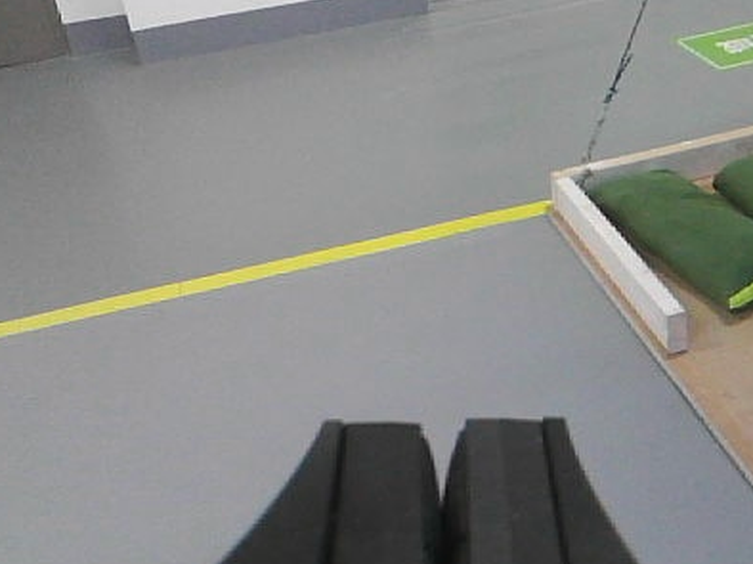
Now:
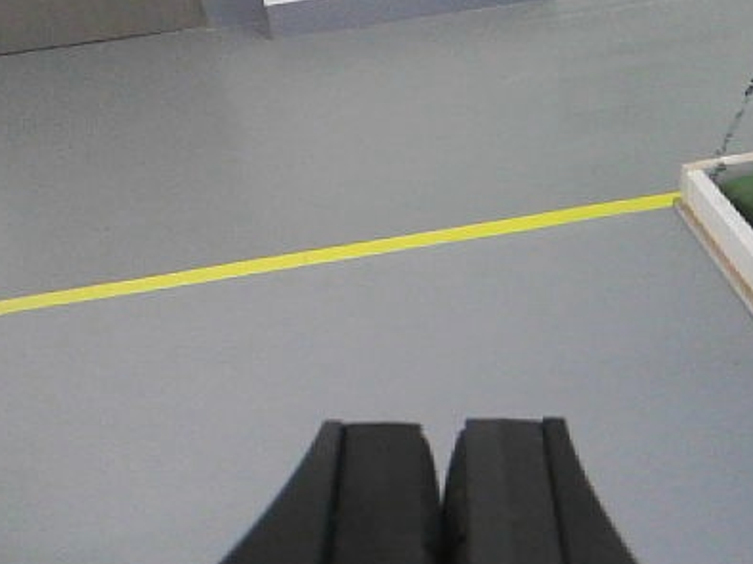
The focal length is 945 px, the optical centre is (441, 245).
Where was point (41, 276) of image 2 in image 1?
out of view
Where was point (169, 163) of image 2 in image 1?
[34, 199]
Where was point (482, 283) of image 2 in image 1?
[362, 302]
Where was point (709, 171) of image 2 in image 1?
[577, 177]
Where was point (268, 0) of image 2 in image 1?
[134, 26]
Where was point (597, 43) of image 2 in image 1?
[468, 56]
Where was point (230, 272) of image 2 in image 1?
[102, 308]
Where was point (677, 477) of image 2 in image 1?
hidden
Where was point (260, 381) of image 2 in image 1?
[137, 419]
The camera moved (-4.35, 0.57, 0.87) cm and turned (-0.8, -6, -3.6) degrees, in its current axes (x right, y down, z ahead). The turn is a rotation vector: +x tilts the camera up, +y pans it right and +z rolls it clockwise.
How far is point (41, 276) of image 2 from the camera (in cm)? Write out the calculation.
Same point in image 1: out of view, so can't triangulate
Estimated depth ~ 197.3 cm
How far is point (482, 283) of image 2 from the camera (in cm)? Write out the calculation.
Same point in image 1: (362, 302)
Lens distortion: small
Corrected for the turn = (362, 302) rotated by (0.8, 6, 3.6) degrees = (458, 287)
Shift in x = 458 - 482 = -24 px
Pixels from centre = 458 - 441 = 17 px
Depth = (focal length * move right - pixels from centre * move ahead) / shift = (945 * (-4.35) - 17 * 0.87) / (-24) = (-4110.75 - 14.79) / (-24) = -4125.54 / (-24) = 171.9 cm
